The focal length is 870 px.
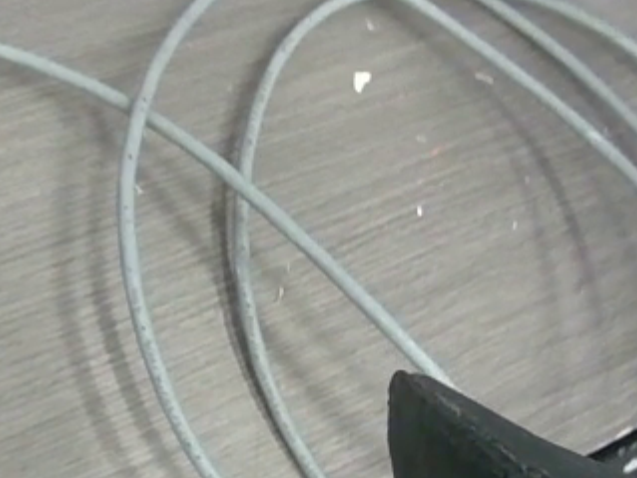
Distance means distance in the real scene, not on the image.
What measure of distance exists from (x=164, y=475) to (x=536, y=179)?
0.222 m

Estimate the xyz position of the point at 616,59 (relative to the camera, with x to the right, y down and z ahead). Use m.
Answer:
(0.144, -0.088, 0.462)

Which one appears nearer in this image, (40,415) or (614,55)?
(40,415)

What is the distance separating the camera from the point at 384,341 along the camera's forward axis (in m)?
0.371

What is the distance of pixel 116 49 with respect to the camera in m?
0.345

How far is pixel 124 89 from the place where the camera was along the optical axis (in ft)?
1.125

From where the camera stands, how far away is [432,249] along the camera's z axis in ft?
1.283

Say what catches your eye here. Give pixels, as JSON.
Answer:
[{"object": "grey cable", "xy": [556, 103]}]

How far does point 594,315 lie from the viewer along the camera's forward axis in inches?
16.62

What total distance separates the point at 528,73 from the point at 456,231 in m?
0.092

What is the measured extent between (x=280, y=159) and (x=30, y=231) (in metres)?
0.110

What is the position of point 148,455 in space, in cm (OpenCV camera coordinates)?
(-6.4, 8.1, 31.6)

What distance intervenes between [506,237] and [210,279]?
144 millimetres

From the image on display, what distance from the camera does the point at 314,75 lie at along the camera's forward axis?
0.383 metres

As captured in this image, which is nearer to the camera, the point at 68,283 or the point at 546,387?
the point at 68,283

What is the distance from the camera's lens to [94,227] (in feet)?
1.067

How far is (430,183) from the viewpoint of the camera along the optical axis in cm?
39.8
